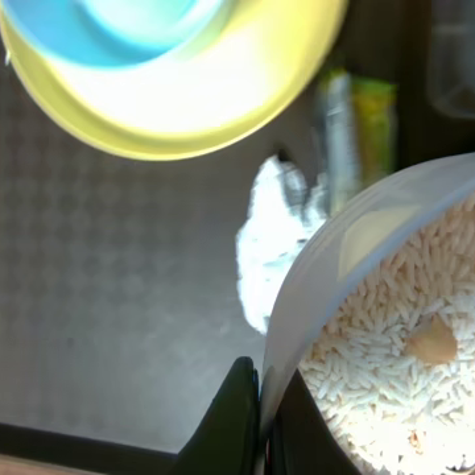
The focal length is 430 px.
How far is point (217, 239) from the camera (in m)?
0.241
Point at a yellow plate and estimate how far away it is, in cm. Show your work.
Pixel: (170, 110)
Endpoints: (22, 81), (310, 78)
Apparent span = sqrt((310 - 22)^2 + (81 - 78)^2) = 288 px
Actual span ≈ 15.6 cm
Distance from the camera = focal length * actual span / apparent span = 430 * 15.6 / 288 = 23.3 cm
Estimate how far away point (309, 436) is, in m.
0.060
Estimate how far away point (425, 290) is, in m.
0.132
